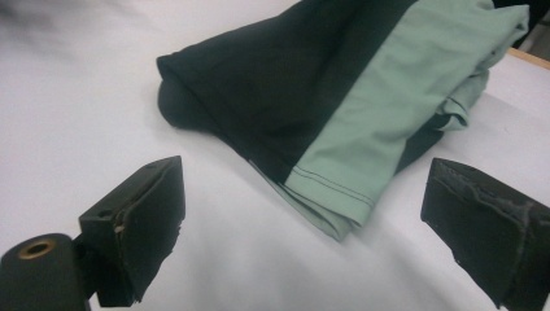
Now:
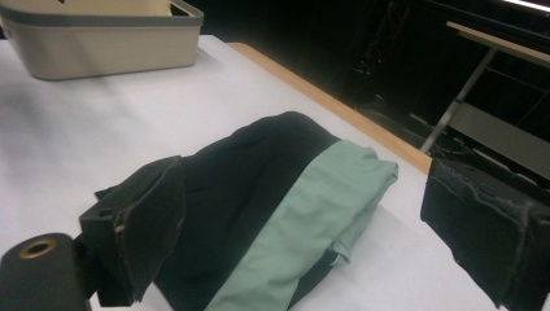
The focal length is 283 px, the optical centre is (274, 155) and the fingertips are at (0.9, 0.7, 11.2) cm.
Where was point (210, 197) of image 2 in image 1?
[289, 53]
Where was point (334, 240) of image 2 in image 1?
[446, 98]
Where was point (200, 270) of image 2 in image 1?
[286, 123]
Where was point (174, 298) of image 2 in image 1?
[258, 154]
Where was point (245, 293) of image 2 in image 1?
[345, 146]
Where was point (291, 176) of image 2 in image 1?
[388, 21]
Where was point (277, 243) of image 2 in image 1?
[377, 97]
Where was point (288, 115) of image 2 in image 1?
out of view
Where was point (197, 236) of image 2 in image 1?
[279, 90]
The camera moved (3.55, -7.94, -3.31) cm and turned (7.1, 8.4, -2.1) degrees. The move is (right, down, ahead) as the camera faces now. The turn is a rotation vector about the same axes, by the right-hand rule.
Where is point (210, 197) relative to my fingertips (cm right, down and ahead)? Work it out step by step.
In image 1: (289, 53)
Lens distortion: small
Without the rotation = (289, 53) rotated by (-7.1, -8.4, 2.1) degrees = (251, 91)
Parallax in y = 91 − 197 = -106 px
Pixels from centre = 91 − 155 = -64 px
Depth = (focal length × move down − pixels from centre × move ahead) ÷ parallax = (283 × (-7.94) − (-64) × (-3.31)) ÷ (-106) = (-2247.02 − 211.84) ÷ (-106) = -2458.86 ÷ (-106) = 23.2 cm
Right of the camera = (x − centre x) × depth ÷ focal length = (210 − 274) × 23.2 ÷ 283 = -5.2 cm
Down from the camera = (y − centre y) × depth ÷ focal length = (197 − 155) × 23.2 ÷ 283 = 3.4 cm
From the fingertips = (right, down, depth) − fingertips = (-5.2, 3.4, 23.2) − (0.9, 0.7, 11.2) = (-6.1, 2.7, 12.0) cm
Between the fingers? no
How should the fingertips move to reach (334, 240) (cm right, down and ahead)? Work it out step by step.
In image 1: (446, 98)
Lens distortion: small
Without the rotation = (446, 98) rotated by (-7.1, -8.4, 2.1) degrees = (393, 142)
Parallax in y = 142 − 240 = -98 px
Pixels from centre = 142 − 155 = -13 px
Depth = (focal length × move down − pixels from centre × move ahead) ÷ parallax = (283 × (-7.94) − (-13) × (-3.31)) ÷ (-98) = (-2247.02 − 43.03) ÷ (-98) = -2290.05 ÷ (-98) = 23.4 cm
Right of the camera = (x − centre x) × depth ÷ focal length = (334 − 274) × 23.4 ÷ 283 = 5.0 cm
Down from the camera = (y − centre y) × depth ÷ focal length = (240 − 155) × 23.4 ÷ 283 = 7.0 cm
From the fingertips = (right, down, depth) − fingertips = (5.0, 7.0, 23.4) − (0.9, 0.7, 11.2) = (4.1, 6.3, 12.2) cm
Between the fingers? no
